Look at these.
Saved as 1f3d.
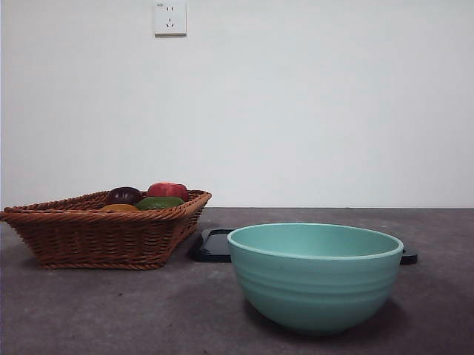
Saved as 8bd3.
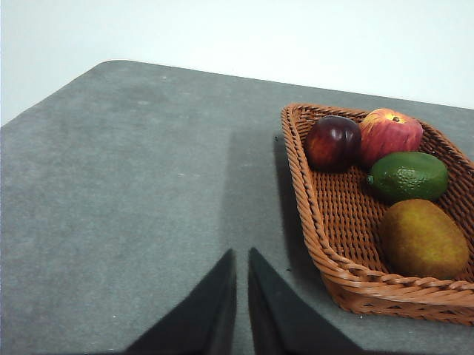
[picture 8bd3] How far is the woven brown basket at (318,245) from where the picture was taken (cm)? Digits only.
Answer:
21.3
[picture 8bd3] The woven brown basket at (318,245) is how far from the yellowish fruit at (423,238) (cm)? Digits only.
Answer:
9.4
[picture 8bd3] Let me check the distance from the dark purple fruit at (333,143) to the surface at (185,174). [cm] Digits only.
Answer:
16.5
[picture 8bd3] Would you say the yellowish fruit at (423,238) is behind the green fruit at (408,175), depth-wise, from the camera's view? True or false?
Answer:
false
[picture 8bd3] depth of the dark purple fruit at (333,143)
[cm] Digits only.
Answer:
36.6
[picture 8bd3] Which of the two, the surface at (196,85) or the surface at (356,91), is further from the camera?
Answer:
surface at (356,91)
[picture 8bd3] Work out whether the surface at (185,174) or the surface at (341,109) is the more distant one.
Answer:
surface at (341,109)
